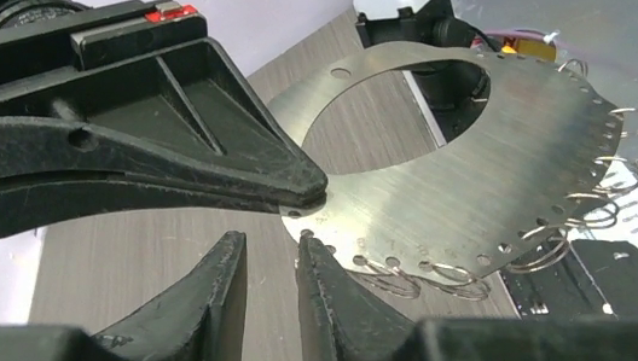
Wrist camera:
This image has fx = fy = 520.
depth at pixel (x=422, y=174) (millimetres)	187
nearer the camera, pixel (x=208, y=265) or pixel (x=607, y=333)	pixel (x=607, y=333)
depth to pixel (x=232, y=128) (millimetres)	185
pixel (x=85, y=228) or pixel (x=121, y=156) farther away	pixel (x=85, y=228)
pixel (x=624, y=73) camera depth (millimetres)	500
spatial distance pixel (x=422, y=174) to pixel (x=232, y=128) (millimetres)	69
